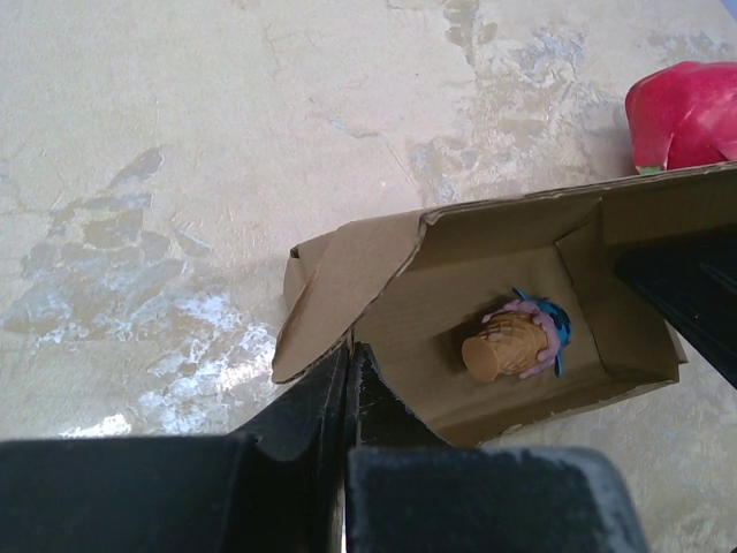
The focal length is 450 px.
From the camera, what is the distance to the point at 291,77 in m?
0.286

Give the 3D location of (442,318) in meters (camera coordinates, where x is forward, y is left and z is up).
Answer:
(0.252, -0.037, -0.021)

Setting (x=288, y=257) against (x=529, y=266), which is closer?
(x=288, y=257)

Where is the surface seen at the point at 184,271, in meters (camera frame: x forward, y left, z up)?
(0.232, 0.099, 0.005)

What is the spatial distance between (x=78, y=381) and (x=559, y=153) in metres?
0.320

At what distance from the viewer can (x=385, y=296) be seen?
24.6 centimetres

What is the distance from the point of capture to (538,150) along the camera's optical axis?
12.36 inches

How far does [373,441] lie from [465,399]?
179mm

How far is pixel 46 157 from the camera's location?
0.235 meters

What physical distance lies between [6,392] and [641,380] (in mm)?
318

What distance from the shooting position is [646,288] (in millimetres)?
192

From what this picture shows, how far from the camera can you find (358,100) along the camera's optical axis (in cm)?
29.3

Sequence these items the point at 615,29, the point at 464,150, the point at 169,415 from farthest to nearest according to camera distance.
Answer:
the point at 615,29, the point at 464,150, the point at 169,415

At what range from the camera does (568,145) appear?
1.055 ft

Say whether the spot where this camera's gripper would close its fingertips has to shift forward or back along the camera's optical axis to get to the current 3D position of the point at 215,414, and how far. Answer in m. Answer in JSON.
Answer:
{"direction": "forward", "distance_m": 0.065}

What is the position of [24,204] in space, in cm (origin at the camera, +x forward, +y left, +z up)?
(22.5, 17.8, 3.8)

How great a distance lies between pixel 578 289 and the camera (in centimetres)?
27.6

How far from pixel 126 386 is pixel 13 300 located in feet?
0.222

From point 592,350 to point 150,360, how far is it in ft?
0.809

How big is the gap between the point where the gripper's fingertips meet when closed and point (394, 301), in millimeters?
102

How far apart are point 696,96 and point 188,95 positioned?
0.298m

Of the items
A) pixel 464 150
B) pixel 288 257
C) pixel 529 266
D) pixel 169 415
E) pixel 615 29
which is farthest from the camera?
pixel 615 29

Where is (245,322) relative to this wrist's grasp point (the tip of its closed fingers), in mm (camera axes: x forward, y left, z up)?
(83, 59, 3)

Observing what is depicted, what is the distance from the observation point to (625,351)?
255 millimetres

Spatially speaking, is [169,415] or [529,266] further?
[529,266]

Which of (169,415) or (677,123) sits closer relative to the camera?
(169,415)

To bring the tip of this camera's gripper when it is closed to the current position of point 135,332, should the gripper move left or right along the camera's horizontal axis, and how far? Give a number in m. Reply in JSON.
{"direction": "left", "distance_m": 0.109}
